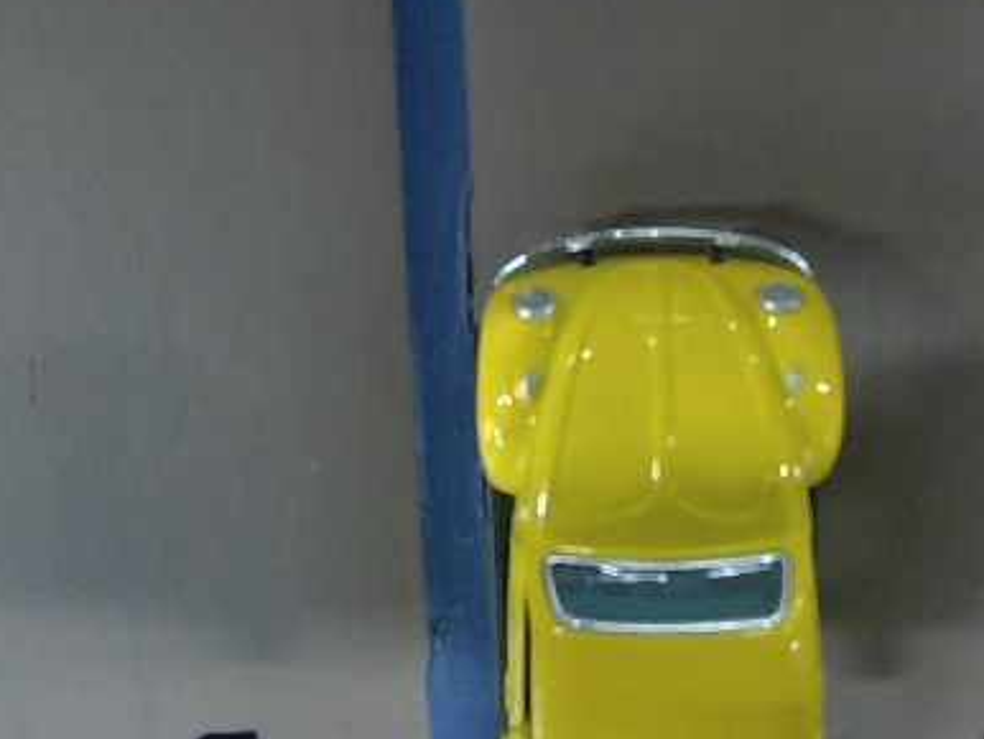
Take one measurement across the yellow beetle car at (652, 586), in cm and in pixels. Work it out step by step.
True span ≈ 3.9 cm
Endpoints: (508, 586), (814, 586)
Span in the image = 814 - 508 = 306 px
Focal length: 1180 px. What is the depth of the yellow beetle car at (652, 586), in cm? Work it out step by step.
Distance = focal length * true span / span in the image = 1180 * 3.9 / 306 = 15.0 cm
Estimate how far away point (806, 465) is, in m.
0.15
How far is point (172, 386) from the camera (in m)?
0.18
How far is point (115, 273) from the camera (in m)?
0.17
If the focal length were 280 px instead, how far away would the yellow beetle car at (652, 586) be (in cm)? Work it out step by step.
Distance = focal length * true span / span in the image = 280 * 3.9 / 306 = 3.6 cm
